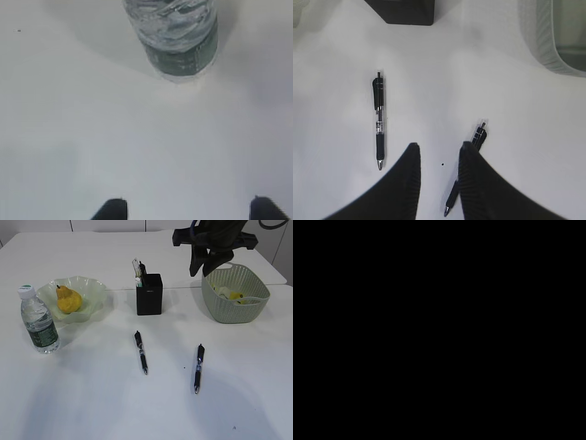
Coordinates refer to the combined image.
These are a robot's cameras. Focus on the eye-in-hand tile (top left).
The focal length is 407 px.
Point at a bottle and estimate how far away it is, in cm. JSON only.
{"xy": [168, 9], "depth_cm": 22.9}
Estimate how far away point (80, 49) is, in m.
0.369
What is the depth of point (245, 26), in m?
0.357
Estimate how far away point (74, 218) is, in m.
0.337
